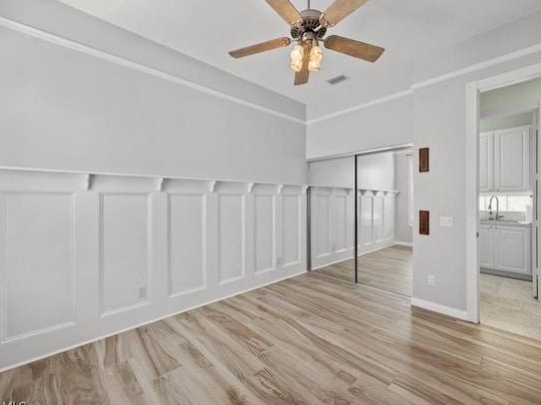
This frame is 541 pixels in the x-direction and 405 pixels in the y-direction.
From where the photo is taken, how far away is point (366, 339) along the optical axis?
2306 mm

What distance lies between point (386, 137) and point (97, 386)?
389cm

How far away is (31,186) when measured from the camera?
6.98 feet

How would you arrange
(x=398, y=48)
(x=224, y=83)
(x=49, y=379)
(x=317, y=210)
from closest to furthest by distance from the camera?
(x=49, y=379) → (x=398, y=48) → (x=224, y=83) → (x=317, y=210)

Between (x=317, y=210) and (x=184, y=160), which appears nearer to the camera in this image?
(x=184, y=160)

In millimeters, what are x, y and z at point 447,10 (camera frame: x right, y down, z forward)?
(1587, -1721, 2232)

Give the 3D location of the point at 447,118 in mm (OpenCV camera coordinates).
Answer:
(1949, -921, 2728)

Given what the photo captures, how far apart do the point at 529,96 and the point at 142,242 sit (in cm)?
497

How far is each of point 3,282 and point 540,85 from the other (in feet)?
19.2

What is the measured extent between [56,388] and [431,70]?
449 cm

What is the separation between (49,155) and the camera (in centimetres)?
222

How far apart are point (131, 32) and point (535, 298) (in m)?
5.64

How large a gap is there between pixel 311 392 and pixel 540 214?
11.4ft

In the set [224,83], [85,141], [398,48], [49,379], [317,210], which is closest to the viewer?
[49,379]

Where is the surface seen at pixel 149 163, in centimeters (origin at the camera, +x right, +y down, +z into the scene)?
(-128, -41, 273)

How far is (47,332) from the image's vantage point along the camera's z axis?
2166 mm

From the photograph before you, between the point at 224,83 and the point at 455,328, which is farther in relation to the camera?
the point at 224,83

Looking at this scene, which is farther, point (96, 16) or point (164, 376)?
point (96, 16)

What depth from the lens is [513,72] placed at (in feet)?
7.63

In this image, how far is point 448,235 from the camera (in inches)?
108

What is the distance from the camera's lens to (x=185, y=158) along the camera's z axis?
118 inches

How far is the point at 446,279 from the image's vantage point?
2741 millimetres

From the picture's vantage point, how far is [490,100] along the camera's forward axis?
11.3ft
